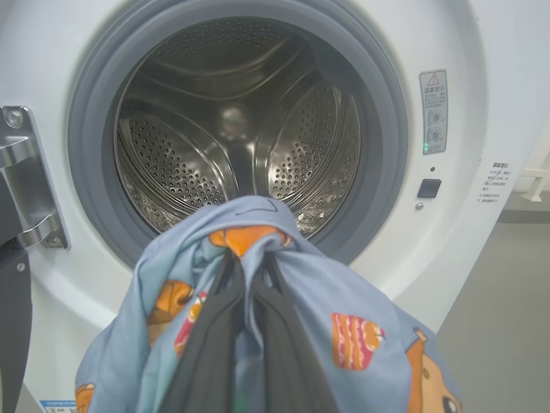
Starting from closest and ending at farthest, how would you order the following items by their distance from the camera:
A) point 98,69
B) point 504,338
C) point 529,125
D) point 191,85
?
point 98,69, point 529,125, point 191,85, point 504,338

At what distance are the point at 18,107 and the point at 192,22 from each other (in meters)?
0.16

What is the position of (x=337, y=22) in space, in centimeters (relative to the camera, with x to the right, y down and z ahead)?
(5.1, -15.0, 22.5)

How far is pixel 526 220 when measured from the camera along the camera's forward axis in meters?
1.35

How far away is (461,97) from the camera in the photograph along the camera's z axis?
27.3 cm

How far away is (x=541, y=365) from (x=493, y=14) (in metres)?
0.83

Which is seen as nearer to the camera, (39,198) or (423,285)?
(39,198)

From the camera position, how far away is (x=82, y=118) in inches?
8.79

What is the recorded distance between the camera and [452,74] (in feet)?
0.86

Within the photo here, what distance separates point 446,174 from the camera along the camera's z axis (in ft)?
1.03

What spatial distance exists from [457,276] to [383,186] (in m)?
0.17

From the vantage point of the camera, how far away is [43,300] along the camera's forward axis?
0.28 meters

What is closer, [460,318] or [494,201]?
[494,201]

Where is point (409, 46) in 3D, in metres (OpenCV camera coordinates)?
(0.117, -0.139, 0.244)

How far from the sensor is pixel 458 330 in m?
0.76

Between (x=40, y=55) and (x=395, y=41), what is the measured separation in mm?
288

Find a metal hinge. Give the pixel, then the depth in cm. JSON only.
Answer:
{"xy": [24, 178], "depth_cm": 22.5}

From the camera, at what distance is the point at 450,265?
36.0 cm

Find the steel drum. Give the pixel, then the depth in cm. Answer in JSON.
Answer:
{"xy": [240, 132], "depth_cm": 57.3}
